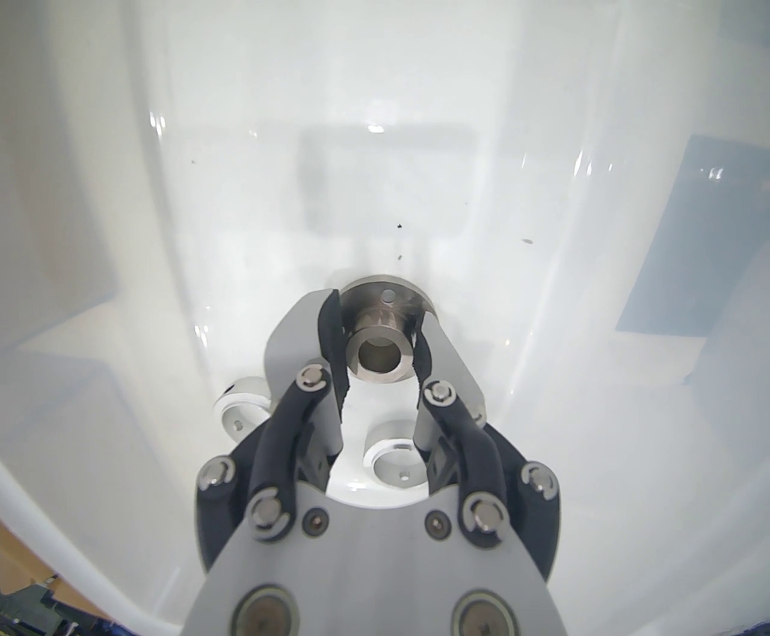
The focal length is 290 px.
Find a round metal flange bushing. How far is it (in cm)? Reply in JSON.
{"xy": [381, 308], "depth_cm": 12.6}
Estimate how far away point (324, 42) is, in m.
0.094
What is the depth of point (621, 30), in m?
0.083
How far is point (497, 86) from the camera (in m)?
0.095
